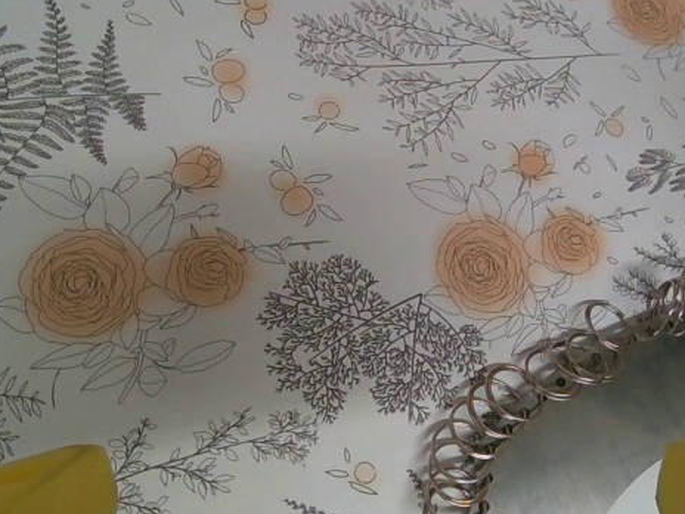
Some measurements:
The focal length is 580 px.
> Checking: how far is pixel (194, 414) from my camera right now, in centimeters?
Pixel (194, 414) sits about 19.6 cm away.
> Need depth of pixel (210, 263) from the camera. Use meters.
I'd estimate 0.211 m.
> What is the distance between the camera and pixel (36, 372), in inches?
Approximately 7.6 in.
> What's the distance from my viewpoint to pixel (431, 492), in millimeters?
Roughly 197 mm from the viewpoint.
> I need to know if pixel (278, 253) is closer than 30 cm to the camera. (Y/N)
Y
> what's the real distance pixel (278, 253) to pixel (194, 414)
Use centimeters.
Close to 6.4 cm.
